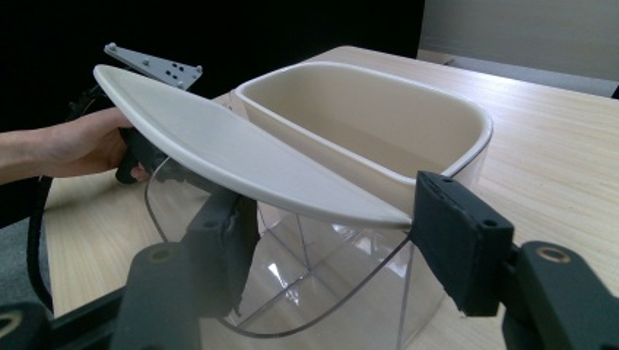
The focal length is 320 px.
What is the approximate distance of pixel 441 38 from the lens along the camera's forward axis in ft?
5.695

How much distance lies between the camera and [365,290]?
118mm

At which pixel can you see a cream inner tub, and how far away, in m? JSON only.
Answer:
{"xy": [365, 124], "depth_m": 0.232}

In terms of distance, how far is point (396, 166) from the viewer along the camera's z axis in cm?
22.5

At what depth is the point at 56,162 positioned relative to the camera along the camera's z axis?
1.054ft

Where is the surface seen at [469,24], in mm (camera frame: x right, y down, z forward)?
(811, -763, 1593)

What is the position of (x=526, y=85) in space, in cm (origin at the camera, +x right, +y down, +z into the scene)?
(31.4, -12.9, 45.5)

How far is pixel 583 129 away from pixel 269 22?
976 millimetres

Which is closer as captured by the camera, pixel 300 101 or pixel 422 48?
pixel 300 101

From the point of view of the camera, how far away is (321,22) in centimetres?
118.2

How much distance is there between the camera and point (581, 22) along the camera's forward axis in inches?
50.28

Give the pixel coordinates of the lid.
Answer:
(240, 156)

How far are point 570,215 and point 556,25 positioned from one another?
1515 mm

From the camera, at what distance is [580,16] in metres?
1.269

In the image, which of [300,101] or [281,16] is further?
[281,16]

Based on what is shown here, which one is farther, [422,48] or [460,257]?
[422,48]

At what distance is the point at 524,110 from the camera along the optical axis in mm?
403

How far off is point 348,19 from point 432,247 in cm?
131.2

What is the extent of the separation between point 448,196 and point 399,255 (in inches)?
1.72
